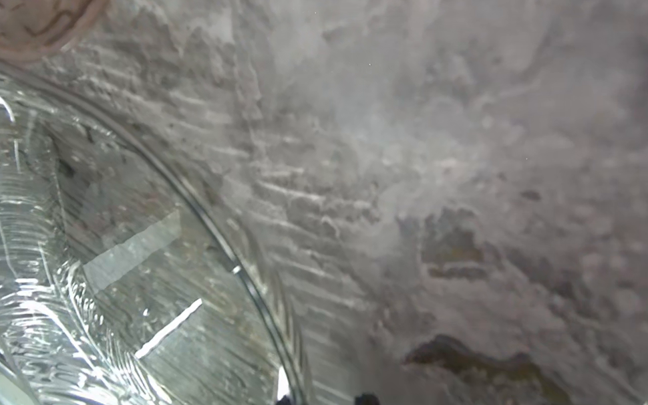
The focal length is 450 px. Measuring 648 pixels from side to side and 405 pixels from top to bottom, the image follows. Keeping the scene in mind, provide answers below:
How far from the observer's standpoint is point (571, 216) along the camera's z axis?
6.5cm

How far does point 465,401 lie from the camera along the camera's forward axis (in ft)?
0.295

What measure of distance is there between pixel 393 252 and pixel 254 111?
37 millimetres

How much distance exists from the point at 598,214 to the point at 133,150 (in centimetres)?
10.2

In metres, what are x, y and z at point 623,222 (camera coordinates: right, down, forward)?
(0.040, 0.002, 0.062)

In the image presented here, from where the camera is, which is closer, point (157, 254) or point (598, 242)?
point (598, 242)

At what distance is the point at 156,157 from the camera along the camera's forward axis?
0.110m

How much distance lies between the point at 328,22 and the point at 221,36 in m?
0.024

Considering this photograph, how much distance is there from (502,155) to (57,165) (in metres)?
0.131

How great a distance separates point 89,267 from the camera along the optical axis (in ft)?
0.503

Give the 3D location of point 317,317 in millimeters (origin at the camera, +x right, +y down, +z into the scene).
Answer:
(-1, 24, 103)

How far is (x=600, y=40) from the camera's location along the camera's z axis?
0.178 ft

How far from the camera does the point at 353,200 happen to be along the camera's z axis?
8.4 cm

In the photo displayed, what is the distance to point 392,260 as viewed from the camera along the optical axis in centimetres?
8.5

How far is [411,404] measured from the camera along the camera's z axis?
9.8 centimetres

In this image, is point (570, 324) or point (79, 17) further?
point (79, 17)

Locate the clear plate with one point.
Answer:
(121,274)

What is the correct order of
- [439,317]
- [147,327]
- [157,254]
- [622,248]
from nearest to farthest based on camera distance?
[622,248]
[439,317]
[157,254]
[147,327]
